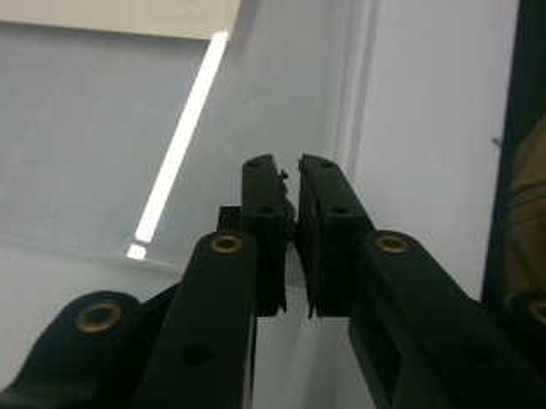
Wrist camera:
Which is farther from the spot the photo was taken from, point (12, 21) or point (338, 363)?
point (12, 21)

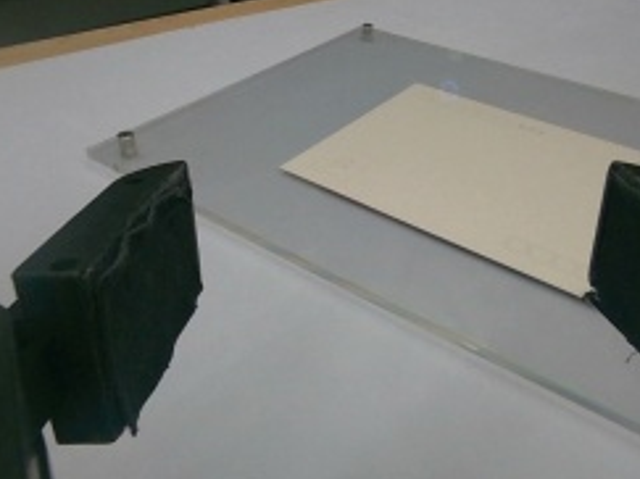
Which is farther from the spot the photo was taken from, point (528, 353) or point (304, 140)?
point (304, 140)

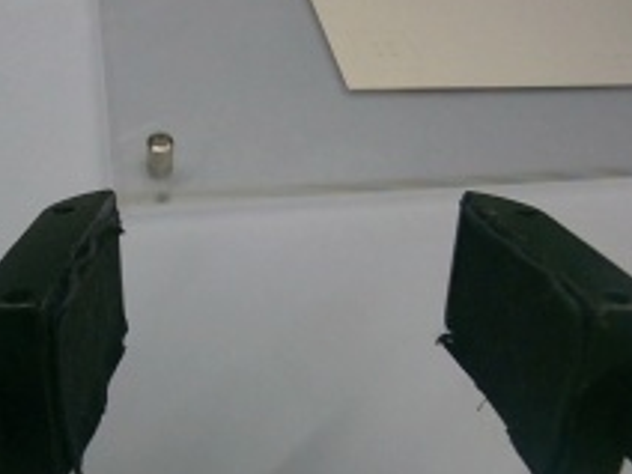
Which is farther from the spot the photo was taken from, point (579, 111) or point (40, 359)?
point (579, 111)

